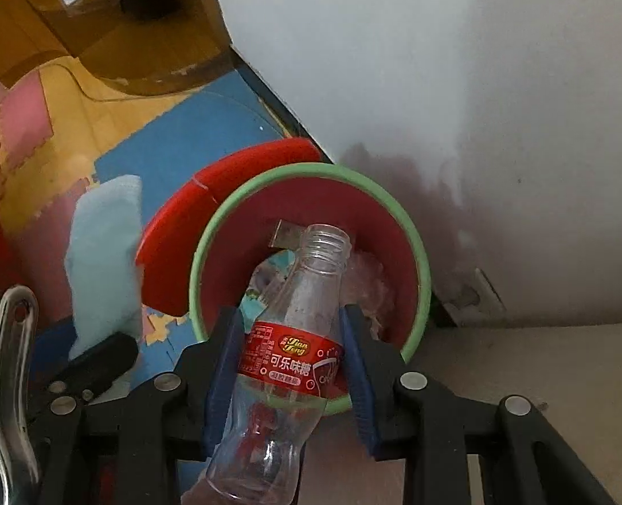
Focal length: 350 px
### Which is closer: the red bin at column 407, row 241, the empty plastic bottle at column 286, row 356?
The empty plastic bottle.

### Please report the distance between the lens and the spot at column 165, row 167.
Estimated at 88.5 centimetres.

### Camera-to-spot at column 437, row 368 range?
49.3 centimetres.

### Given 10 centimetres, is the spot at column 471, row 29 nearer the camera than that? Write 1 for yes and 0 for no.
0

